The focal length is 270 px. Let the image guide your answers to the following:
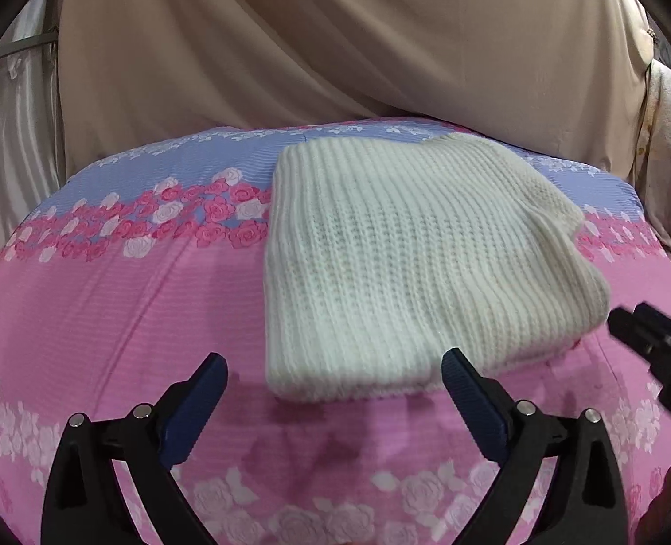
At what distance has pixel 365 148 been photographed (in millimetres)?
198

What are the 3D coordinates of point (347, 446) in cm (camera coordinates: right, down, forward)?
(0.7, 9.2, 12.2)

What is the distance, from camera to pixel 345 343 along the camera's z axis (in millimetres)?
123

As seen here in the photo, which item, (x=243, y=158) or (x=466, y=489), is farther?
(x=243, y=158)

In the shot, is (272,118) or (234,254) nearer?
(234,254)

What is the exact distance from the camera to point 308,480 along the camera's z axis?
108 millimetres

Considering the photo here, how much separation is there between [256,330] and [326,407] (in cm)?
6.8

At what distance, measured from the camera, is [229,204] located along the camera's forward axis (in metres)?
0.263

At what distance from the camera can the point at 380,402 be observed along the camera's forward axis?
0.459 feet

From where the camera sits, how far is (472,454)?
11.6 centimetres

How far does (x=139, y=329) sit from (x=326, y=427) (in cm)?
14.9

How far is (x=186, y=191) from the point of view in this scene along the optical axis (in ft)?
0.902

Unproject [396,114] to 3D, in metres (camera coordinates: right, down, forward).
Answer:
(0.129, -0.331, 0.491)

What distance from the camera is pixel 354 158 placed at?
0.185m

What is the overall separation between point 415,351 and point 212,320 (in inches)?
5.17

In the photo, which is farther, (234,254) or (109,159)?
(109,159)

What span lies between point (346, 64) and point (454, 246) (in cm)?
43.1
